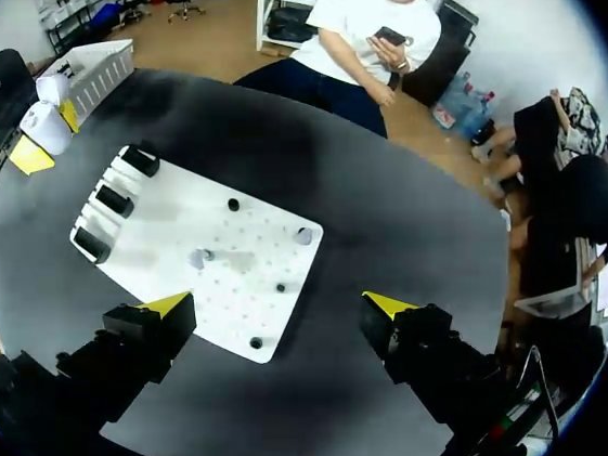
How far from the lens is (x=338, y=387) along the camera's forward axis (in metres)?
0.205

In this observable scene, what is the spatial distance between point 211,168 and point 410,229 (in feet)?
0.869

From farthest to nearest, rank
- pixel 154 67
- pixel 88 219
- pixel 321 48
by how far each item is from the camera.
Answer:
pixel 154 67, pixel 321 48, pixel 88 219

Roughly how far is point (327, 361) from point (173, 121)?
37.3 cm

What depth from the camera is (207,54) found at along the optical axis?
1393 mm

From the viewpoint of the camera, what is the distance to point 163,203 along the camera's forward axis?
0.226 metres

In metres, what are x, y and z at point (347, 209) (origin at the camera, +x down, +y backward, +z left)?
(-0.022, -0.273, -0.052)

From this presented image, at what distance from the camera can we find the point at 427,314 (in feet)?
0.239

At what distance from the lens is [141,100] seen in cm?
27.7

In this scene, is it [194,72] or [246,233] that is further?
[194,72]

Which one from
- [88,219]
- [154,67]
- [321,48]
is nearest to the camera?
[88,219]

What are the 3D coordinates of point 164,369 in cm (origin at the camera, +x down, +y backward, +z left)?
(5.4, -6.2, 5.0)

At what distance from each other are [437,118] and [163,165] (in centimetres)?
193.9

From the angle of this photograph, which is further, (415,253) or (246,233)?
(415,253)

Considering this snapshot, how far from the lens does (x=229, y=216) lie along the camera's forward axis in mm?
236

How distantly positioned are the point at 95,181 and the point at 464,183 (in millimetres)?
1902

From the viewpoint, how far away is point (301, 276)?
23.0 centimetres

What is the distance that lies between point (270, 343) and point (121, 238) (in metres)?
0.202

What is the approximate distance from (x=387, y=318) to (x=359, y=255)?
177mm

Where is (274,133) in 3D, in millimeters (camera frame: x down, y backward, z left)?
(-128, -291, 38)

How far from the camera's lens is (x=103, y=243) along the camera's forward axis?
0.625 feet

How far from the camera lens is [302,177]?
276 mm

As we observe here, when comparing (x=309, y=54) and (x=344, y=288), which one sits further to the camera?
(x=309, y=54)
